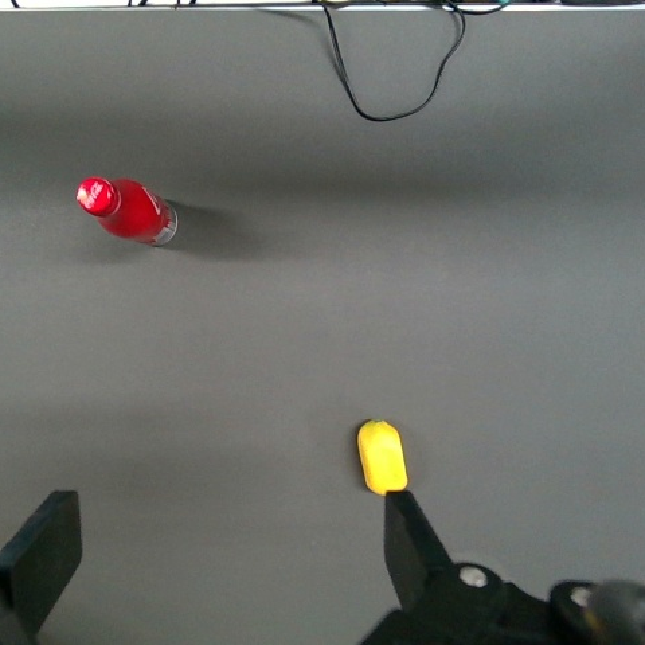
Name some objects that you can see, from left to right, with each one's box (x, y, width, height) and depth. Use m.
- red bottle: [77, 177, 100, 69], 0.428 m
- yellow plastic object: [357, 421, 51, 75], 0.576 m

